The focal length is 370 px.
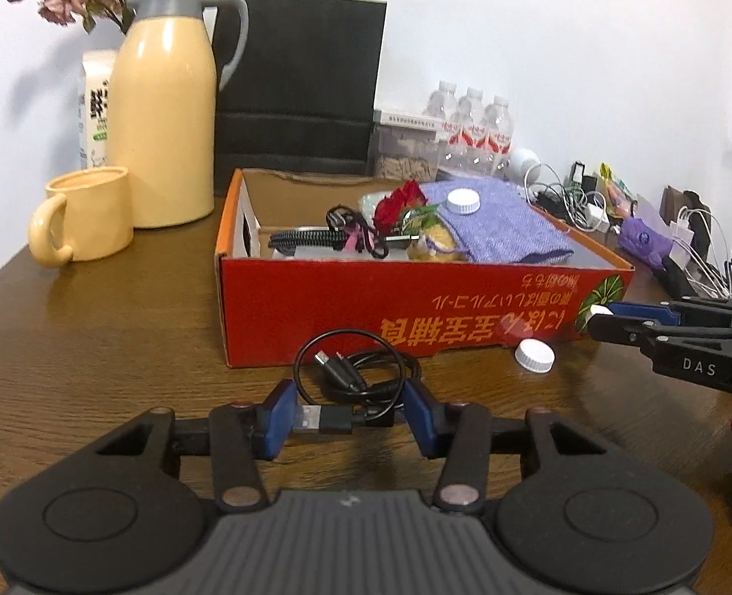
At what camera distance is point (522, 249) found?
0.26 metres

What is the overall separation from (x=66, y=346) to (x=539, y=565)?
10.71 inches

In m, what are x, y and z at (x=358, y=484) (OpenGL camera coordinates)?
(-0.003, -0.084, -0.152)

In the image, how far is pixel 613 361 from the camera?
267 mm

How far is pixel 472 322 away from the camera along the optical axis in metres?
0.23

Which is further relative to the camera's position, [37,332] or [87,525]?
[37,332]

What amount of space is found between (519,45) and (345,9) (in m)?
0.41

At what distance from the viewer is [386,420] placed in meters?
0.18

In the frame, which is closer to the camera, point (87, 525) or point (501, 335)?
point (87, 525)

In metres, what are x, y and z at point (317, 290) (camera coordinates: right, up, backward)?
(-0.025, 0.004, -0.189)

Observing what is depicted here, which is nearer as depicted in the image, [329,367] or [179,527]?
[179,527]

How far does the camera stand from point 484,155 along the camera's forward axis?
0.67m

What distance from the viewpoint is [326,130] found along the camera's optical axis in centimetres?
51.7

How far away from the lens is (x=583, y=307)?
0.866 feet

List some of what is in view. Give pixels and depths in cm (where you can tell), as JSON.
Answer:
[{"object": "white bottle cap", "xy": [535, 356], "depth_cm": 24.3}, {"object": "table", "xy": [80, 352], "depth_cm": 18.9}, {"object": "black USB cable", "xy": [354, 377]}]

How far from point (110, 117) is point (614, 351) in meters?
0.57

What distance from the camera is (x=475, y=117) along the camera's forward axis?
2.144ft

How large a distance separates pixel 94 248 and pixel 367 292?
0.28 m
